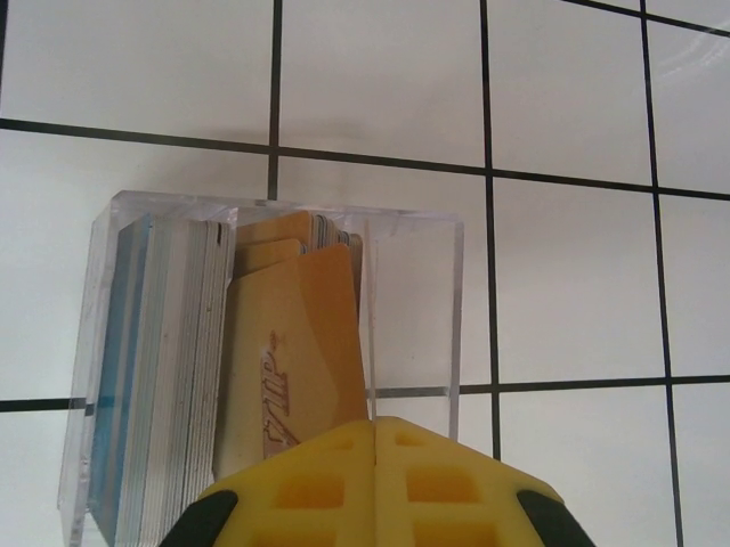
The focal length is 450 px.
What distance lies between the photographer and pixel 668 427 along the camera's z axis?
8.82 inches

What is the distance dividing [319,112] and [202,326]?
11.3 centimetres

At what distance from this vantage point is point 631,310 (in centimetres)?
22.5

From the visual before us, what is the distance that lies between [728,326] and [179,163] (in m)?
0.29

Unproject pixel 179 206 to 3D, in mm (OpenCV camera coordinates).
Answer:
(-71, -28, 173)

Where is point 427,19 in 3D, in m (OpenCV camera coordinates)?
(0.029, -0.121, 0.210)

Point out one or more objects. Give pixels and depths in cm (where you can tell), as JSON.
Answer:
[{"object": "orange card", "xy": [299, 354], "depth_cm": 10.8}, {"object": "credit cards", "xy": [161, 365], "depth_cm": 11.6}, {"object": "clear tray", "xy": [416, 309]}]

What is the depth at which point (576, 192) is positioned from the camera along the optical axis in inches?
8.78

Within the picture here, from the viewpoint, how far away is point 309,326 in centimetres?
10.7

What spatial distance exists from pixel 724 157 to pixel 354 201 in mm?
220

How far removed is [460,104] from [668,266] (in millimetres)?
139

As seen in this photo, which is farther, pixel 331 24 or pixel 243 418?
pixel 331 24

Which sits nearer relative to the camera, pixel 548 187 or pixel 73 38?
pixel 73 38

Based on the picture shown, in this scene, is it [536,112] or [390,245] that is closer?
[390,245]

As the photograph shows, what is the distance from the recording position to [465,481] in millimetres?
69

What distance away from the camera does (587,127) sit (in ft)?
0.75

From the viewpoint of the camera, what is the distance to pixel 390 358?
0.621 feet

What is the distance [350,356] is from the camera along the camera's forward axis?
0.334 feet
